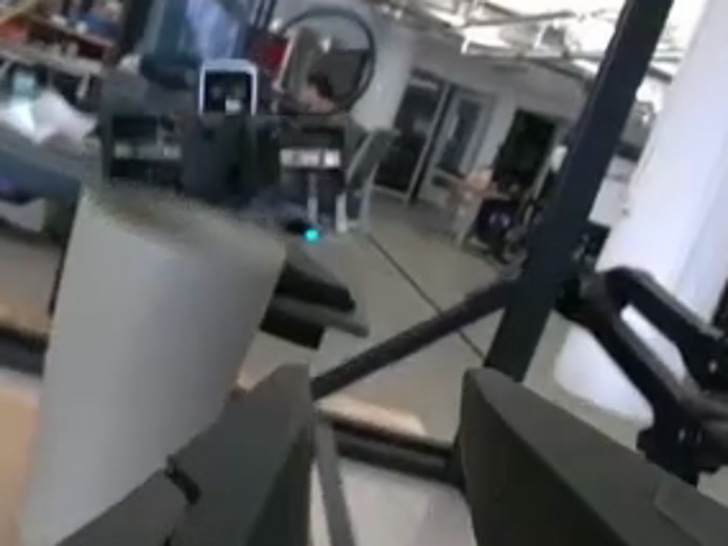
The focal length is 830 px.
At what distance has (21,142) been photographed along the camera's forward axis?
49.20 inches

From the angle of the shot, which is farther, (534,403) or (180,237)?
(180,237)

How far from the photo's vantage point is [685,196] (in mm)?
4118

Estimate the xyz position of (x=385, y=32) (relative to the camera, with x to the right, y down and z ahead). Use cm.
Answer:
(11.2, -131.6, 452.3)

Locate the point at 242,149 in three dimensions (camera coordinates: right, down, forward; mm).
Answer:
(-88, -88, 590)

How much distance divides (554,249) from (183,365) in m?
0.63

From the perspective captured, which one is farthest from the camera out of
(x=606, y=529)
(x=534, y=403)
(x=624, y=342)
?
(x=624, y=342)

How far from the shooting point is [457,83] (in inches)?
181.73

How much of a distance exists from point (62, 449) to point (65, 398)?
20mm

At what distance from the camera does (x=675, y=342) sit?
124.4 centimetres

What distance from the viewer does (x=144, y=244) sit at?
10.87 inches

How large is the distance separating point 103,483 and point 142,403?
36 mm

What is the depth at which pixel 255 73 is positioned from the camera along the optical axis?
0.64 m

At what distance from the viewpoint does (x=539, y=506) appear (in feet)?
0.26

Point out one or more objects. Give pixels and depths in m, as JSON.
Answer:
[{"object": "cup", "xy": [142, 390], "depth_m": 0.293}]

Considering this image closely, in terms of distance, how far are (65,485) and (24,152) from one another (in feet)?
3.35

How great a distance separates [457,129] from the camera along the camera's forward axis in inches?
183.13

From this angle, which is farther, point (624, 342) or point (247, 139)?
point (624, 342)
